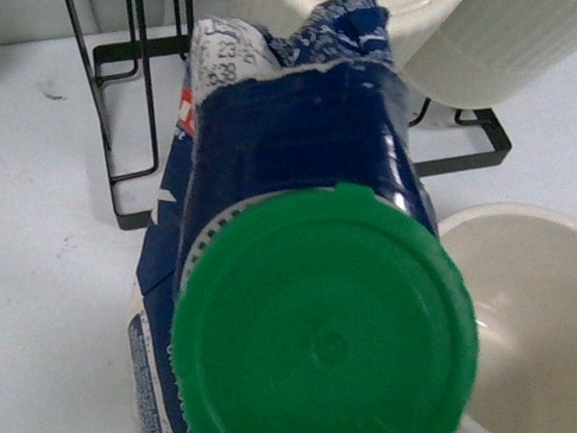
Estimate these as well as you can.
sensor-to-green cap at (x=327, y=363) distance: 5.7 cm
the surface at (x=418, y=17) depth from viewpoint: 17.3 cm
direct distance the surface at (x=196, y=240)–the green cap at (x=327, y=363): 2.2 cm
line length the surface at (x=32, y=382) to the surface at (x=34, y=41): 22.8 cm
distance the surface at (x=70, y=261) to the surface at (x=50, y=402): 7.1 cm
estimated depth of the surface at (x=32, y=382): 23.7 cm
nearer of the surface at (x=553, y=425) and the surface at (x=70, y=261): The surface at (x=553, y=425)
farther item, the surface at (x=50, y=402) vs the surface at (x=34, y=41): The surface at (x=34, y=41)
